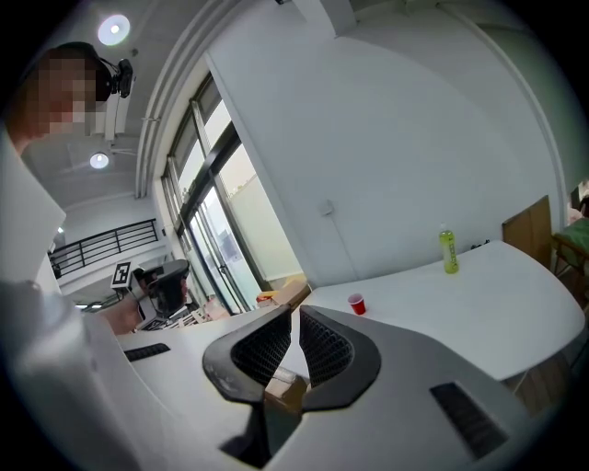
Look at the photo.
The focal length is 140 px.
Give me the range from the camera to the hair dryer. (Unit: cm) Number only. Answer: not in this picture
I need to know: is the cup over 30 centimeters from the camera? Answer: yes
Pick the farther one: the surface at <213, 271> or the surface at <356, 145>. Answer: surface at <213, 271>
